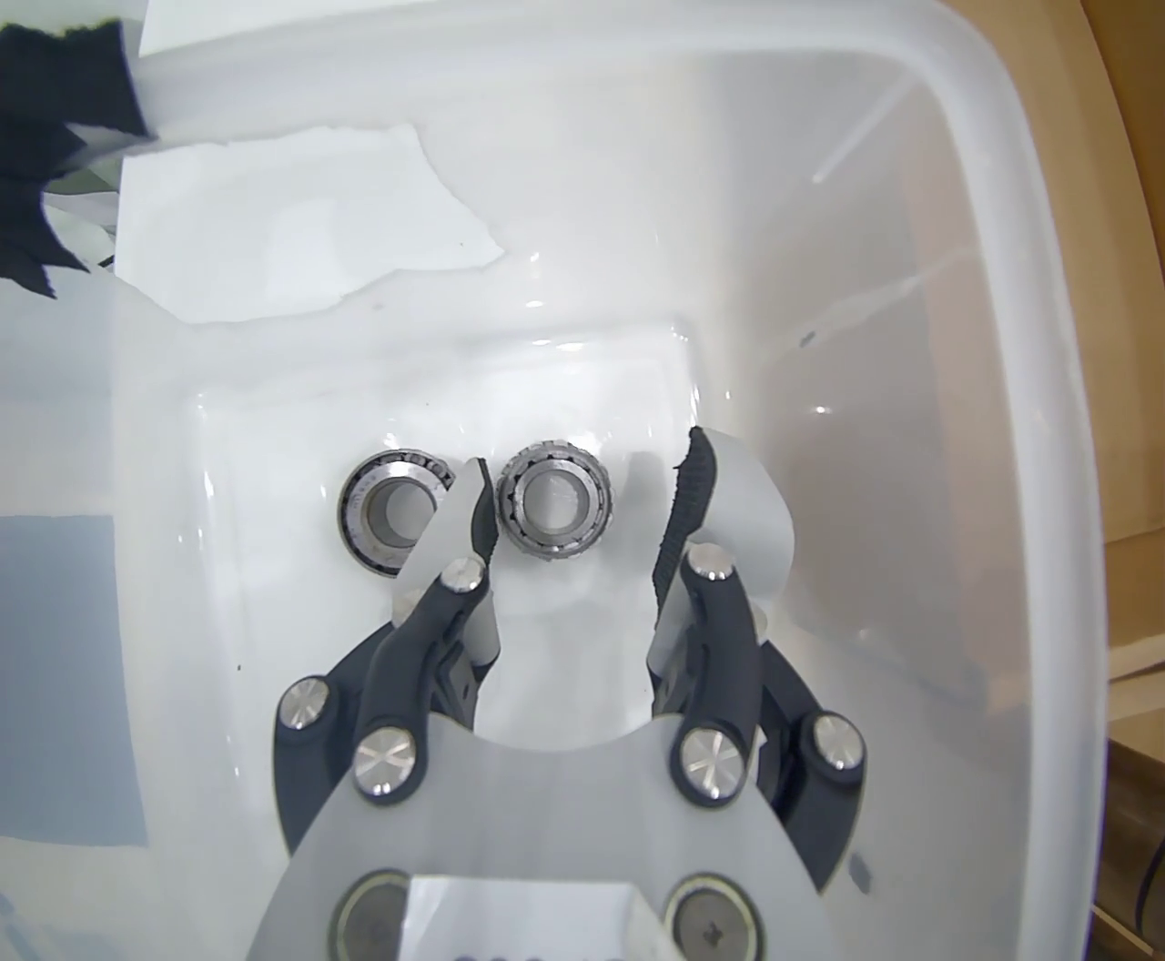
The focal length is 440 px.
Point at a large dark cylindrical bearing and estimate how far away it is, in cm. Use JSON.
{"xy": [382, 511], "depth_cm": 13.2}
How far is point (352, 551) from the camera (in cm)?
12.7
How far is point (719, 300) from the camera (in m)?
0.130
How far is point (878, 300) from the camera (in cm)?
7.3
